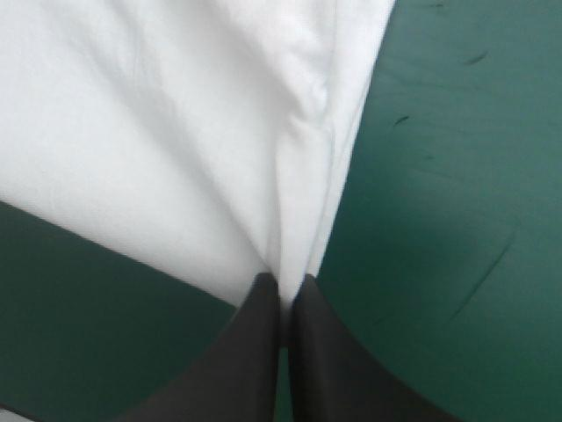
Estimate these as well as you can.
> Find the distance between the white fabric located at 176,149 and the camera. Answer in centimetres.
~17.0 centimetres
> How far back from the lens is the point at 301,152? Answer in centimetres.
~14.8 centimetres
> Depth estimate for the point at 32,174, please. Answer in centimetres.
~18.0 centimetres
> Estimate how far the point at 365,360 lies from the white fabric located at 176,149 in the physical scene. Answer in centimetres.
~11.7 centimetres
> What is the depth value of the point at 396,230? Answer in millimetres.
~166 millimetres
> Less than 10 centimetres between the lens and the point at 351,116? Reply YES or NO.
NO
